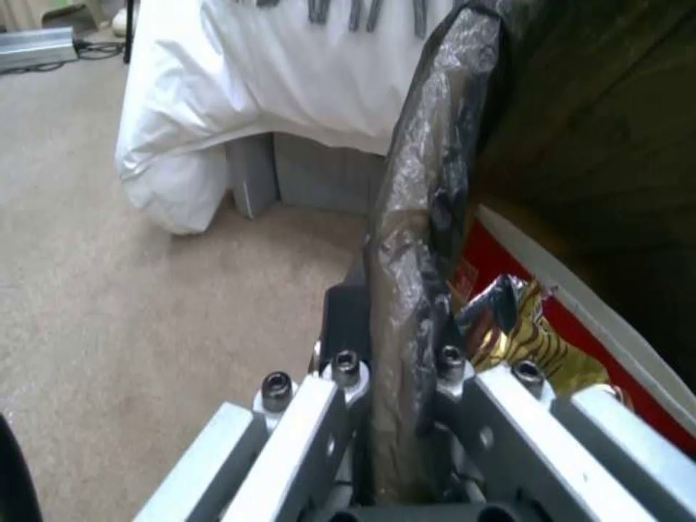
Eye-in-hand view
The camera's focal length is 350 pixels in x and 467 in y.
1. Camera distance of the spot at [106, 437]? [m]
0.571 metres
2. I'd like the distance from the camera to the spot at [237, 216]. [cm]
87.4 centimetres
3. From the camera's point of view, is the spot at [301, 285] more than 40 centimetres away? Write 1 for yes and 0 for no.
1
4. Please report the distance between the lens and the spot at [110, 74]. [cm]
127.3 centimetres
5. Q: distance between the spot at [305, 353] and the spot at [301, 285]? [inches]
5.2 inches
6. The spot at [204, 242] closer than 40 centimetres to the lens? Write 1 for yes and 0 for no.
0
